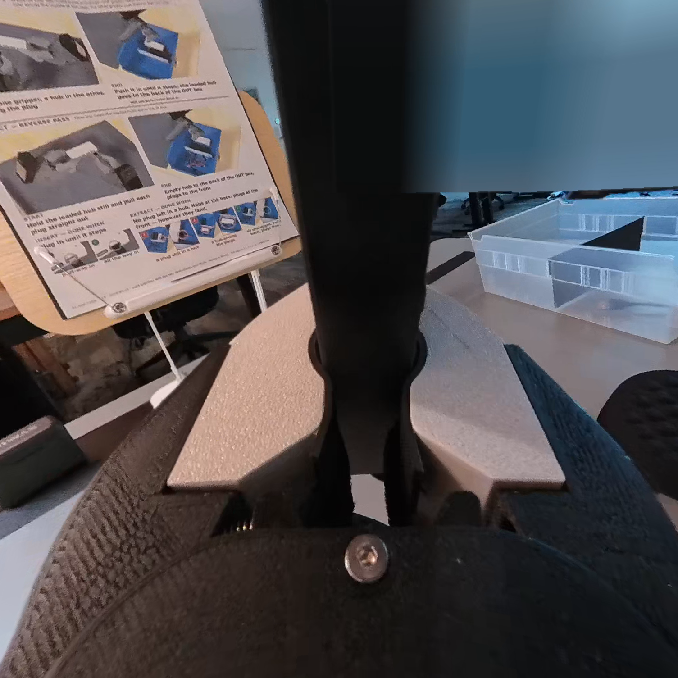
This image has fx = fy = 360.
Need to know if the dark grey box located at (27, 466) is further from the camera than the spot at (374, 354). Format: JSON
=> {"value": true}
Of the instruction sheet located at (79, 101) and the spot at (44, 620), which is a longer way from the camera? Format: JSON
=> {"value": "instruction sheet located at (79, 101)"}
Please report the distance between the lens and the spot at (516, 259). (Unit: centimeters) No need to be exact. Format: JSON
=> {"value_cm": 47}
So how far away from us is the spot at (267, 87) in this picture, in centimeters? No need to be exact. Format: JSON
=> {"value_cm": 449}
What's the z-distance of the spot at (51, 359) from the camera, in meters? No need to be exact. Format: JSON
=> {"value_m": 2.34}
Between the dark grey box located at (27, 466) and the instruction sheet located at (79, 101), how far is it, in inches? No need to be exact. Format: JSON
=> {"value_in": 15}
